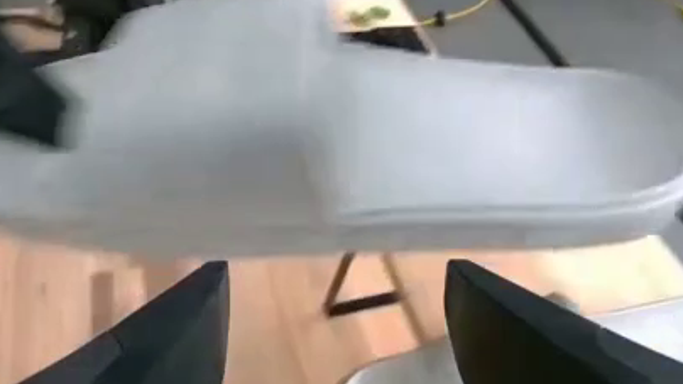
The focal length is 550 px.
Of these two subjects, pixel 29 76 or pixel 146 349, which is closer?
pixel 146 349

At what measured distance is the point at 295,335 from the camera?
0.45 metres

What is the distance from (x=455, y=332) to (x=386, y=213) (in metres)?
0.06

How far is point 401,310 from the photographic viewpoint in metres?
0.49

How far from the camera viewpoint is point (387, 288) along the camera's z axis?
0.50 metres

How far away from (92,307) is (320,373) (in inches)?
7.66

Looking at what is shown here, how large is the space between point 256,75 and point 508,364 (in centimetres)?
11.1

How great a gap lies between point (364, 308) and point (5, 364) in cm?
29.0

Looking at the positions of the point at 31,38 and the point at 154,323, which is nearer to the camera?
the point at 154,323

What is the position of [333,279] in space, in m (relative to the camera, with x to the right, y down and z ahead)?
(-0.008, 0.079, 0.495)

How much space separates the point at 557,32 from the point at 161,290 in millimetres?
2490

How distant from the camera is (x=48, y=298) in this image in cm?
43.1

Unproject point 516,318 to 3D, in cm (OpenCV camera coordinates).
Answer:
(2.5, 1.8, 8.1)

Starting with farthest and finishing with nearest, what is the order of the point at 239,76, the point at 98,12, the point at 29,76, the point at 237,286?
the point at 98,12 → the point at 237,286 → the point at 29,76 → the point at 239,76

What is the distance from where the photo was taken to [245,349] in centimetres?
43.8

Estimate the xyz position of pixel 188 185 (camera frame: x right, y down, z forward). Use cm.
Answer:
(-4.6, -0.2, 16.2)

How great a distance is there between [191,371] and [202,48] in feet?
0.42

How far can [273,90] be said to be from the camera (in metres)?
0.16

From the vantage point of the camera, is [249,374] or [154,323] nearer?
[154,323]

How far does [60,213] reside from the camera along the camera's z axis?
16.8 centimetres

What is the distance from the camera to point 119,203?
0.17 meters

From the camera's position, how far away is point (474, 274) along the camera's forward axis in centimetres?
9.9

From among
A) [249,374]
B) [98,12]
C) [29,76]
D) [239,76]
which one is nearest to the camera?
[239,76]
